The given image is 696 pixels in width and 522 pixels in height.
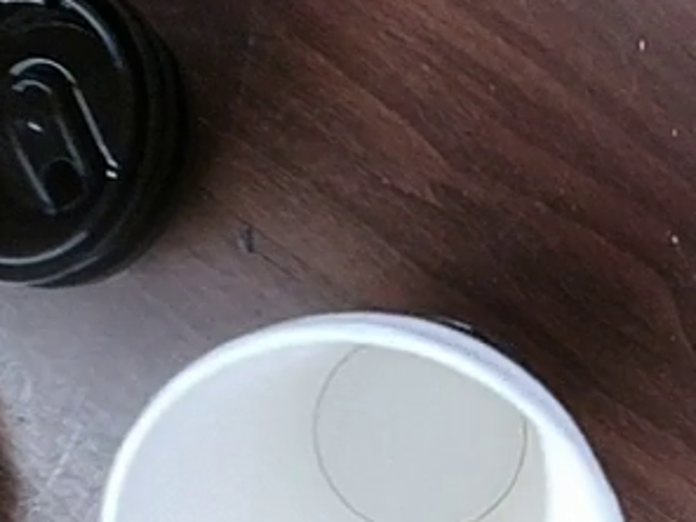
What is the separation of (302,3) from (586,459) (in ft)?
0.59

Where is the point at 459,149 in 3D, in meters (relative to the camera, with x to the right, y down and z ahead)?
(0.033, -0.034, 0.238)

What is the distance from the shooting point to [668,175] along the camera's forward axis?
226mm

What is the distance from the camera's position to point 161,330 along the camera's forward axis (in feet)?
0.85

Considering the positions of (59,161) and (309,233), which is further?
(309,233)

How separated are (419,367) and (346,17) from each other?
110 mm

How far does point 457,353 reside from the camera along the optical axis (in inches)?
4.57

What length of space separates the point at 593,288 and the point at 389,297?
0.06 meters

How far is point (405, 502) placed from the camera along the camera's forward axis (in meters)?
0.23

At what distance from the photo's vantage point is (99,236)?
0.21 meters

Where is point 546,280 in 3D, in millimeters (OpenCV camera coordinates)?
(59, 6, 234)

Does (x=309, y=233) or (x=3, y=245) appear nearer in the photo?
(x=3, y=245)

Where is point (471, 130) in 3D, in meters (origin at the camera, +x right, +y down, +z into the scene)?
(0.036, -0.040, 0.237)

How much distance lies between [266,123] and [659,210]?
0.406 feet

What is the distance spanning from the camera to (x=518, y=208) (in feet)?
0.77

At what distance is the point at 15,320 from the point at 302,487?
0.435ft

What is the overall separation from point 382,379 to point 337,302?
0.03 m

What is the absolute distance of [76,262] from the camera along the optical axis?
217 millimetres

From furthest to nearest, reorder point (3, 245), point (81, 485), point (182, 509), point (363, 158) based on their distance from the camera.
point (81, 485) > point (363, 158) > point (3, 245) > point (182, 509)

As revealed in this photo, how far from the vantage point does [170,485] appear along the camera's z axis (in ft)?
0.45

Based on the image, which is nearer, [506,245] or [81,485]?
[506,245]

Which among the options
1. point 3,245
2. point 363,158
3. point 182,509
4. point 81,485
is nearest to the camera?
point 182,509

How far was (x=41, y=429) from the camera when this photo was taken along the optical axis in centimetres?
27.1
